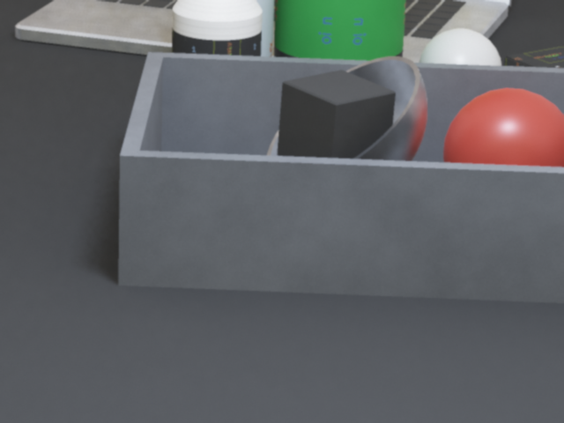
From the viewpoint of this photo, the spot at pixel <322, 37> is 1.6m away.
Comparing the spot at pixel <31, 38> with the block at <332, 115>, the object at greater depth is the spot at pixel <31, 38>.
The picture puts the spot at pixel <534, 60> at a depth of 1.6m.
In camera coordinates, the spot at pixel <457, 201> has a depth of 1.3m.
Looking through the camera, the spot at pixel <287, 390> is about 1.2m away.
The picture puts the spot at pixel <84, 24> at a depth of 1.8m.
From the lens, the spot at pixel <196, 251> is about 1.3m away.
The estimated distance from the block at <332, 115> to the spot at pixel <31, 38> is 0.5m.
